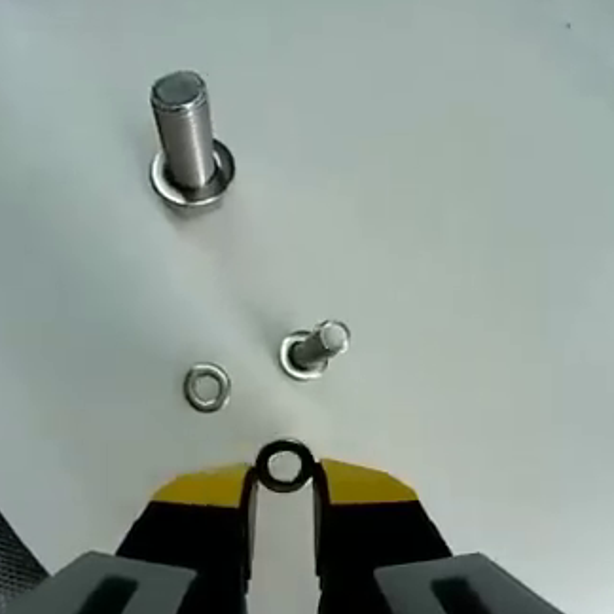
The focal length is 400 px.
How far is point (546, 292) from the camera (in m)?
0.183
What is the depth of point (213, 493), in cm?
8.6
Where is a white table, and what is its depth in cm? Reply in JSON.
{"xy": [484, 156], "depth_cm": 20.3}
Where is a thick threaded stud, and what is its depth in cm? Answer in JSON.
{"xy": [182, 133], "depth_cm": 13.1}
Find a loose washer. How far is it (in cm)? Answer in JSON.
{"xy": [207, 387], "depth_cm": 16.2}
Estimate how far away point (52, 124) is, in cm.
19.1
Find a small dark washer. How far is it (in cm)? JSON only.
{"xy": [285, 465], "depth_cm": 12.6}
